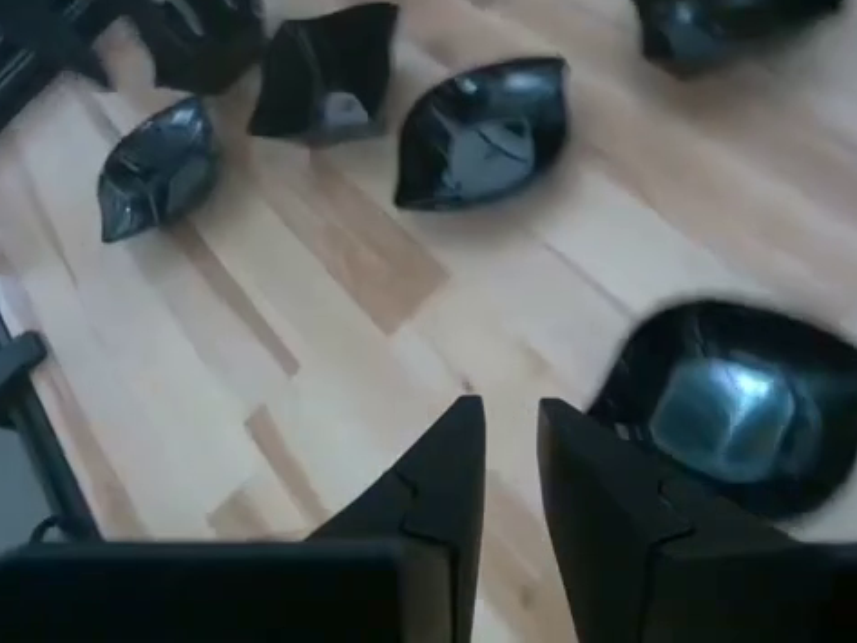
[request] Before I pick it up, is the teardrop-shaped mini plate at [484, 129] wider than 4 cm?
[reply] Yes.
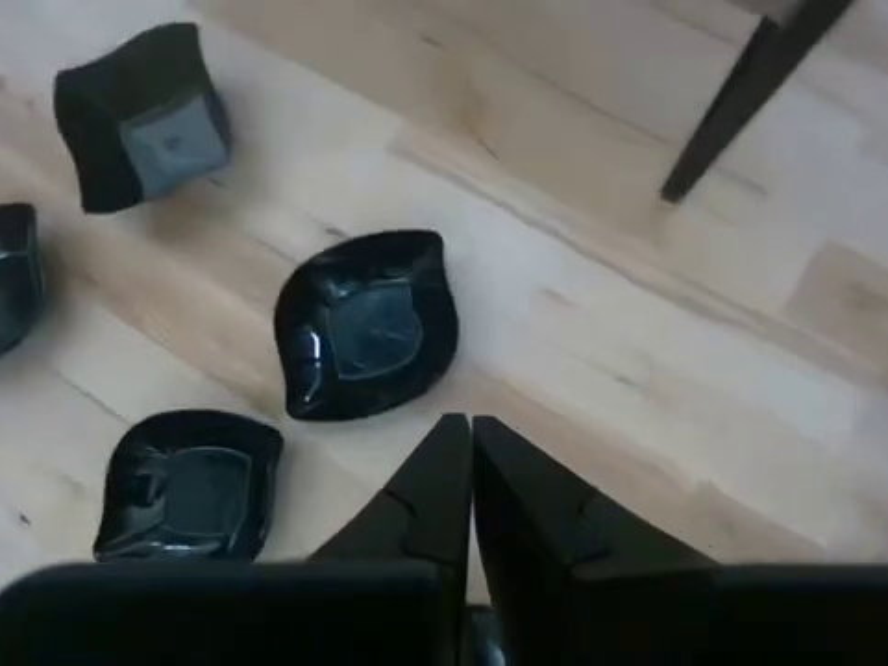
[request] Before I pick it up, is the glossy black dish at [365, 315] wider than 20 cm?
[reply] No.
